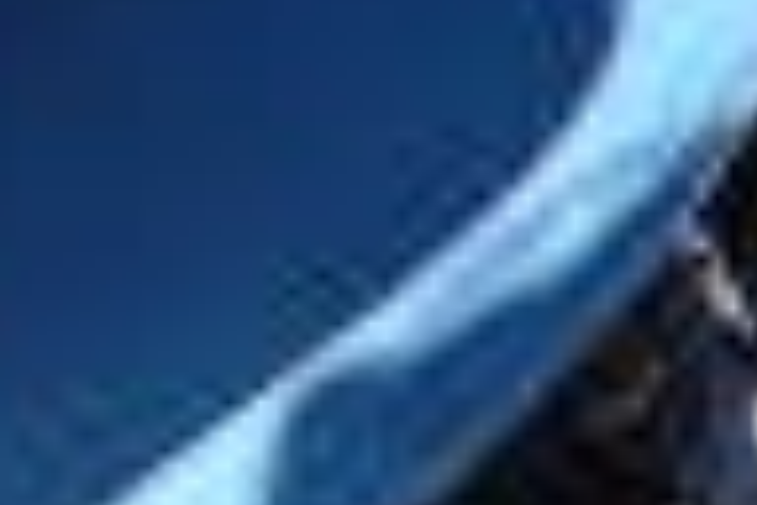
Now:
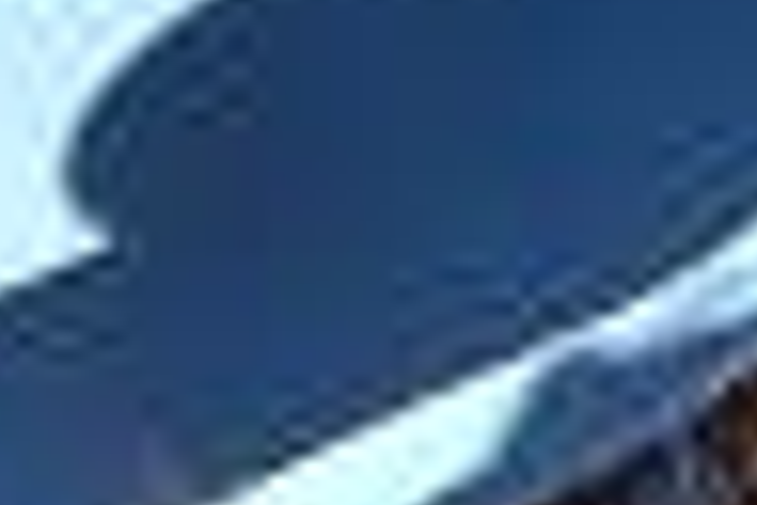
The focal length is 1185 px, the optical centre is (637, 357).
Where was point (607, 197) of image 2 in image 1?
[304, 193]
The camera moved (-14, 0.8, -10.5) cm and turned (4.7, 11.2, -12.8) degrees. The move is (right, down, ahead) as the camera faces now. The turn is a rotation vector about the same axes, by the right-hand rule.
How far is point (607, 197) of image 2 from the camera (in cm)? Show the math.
Same point in image 1: (304, 193)
Lens distortion: too large to triangulate
Depth ≈ 42.3 cm
